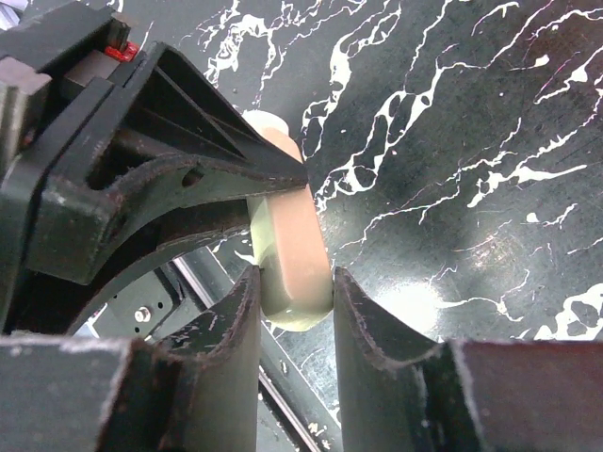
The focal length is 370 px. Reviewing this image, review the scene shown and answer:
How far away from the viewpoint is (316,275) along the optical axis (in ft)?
0.462

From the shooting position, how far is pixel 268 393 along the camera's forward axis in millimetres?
82

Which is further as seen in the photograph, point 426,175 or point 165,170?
point 426,175

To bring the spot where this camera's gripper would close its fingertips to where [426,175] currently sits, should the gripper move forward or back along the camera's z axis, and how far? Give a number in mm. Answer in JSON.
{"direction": "forward", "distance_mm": 91}

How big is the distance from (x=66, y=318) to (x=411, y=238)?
7.92 inches

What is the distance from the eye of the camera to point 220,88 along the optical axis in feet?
0.966

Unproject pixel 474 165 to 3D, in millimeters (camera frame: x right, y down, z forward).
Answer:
(105, -40, 228)

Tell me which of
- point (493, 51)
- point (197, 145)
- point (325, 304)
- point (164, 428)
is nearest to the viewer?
point (164, 428)

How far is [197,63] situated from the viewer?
0.302 metres

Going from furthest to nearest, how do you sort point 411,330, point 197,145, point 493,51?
point 493,51, point 197,145, point 411,330

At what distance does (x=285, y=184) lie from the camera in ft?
0.488

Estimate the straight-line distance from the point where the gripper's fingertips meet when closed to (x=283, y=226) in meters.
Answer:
0.022

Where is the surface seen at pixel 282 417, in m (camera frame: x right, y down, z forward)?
(-0.019, 0.155, 0.302)

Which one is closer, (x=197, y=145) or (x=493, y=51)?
(x=197, y=145)

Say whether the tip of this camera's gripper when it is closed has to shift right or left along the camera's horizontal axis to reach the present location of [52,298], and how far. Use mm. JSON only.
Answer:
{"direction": "left", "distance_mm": 68}

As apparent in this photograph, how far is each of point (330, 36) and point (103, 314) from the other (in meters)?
0.326

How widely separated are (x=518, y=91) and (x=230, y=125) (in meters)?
0.175

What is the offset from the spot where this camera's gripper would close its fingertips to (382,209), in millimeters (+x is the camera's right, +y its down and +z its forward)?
(54, -33, 104)

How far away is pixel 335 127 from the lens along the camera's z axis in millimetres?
261

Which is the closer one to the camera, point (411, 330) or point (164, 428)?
point (164, 428)

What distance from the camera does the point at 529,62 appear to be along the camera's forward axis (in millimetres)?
212

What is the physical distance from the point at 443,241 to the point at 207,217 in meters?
0.157

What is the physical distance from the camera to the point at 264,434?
74 millimetres

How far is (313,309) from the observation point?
13.5 centimetres

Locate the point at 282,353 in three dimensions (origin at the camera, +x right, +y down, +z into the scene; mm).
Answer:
(-18, 99, 294)

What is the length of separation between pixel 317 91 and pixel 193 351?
0.231 metres

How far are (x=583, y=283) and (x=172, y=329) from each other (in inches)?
12.27
